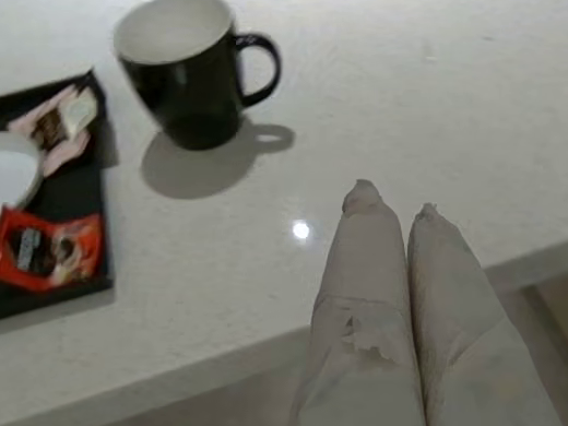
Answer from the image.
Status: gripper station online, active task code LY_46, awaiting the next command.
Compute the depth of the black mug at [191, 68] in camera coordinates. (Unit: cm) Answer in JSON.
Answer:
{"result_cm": 50}
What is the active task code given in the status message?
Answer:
The code is LY_46.
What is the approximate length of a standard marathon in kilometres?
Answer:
A standard marathon is approximately 42.2 kilometres long.
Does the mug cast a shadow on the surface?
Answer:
Yes, the mug casts a shadow on the surface.
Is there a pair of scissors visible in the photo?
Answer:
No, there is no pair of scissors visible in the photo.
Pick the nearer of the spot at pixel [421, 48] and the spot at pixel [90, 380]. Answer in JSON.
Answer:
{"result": "spot at pixel [90, 380]"}
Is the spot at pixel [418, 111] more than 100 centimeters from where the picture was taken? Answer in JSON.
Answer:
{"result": false}
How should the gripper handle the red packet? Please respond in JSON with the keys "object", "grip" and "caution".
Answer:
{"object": "red packet", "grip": "Pinch it gently with light force.", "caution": "Avoid squeezing hard, as the packaging may tear."}
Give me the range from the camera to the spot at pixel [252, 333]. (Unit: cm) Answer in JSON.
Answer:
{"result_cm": 45}
